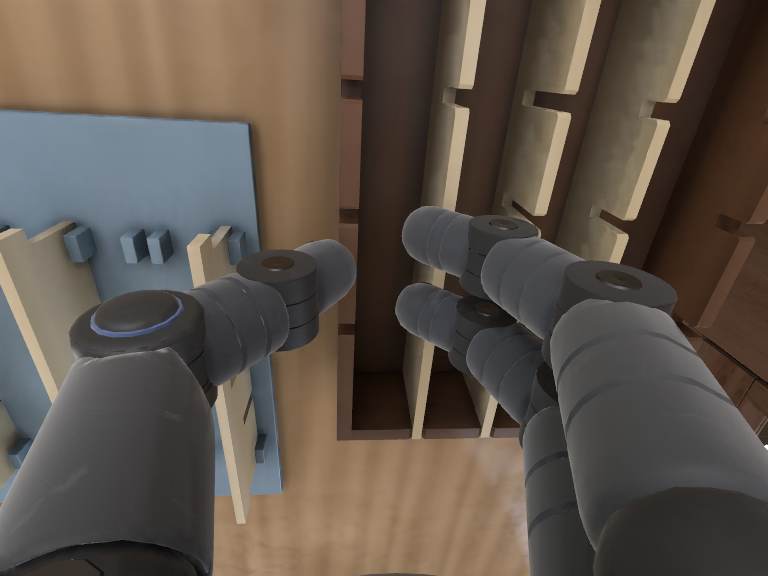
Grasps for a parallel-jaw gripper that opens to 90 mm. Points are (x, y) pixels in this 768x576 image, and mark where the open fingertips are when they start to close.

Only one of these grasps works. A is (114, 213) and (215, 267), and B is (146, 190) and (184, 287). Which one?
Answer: B

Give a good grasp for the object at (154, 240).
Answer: [[153, 198], [177, 281]]

